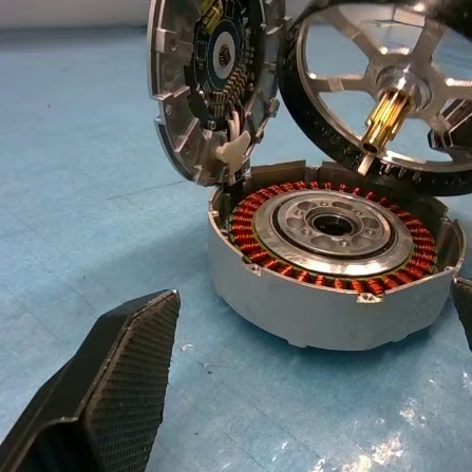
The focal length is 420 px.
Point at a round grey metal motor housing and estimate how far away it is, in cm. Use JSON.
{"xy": [304, 313], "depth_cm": 12.2}
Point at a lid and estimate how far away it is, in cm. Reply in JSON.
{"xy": [215, 35], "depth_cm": 13.7}
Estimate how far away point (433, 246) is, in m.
0.154
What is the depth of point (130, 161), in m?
0.247
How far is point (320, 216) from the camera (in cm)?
16.2
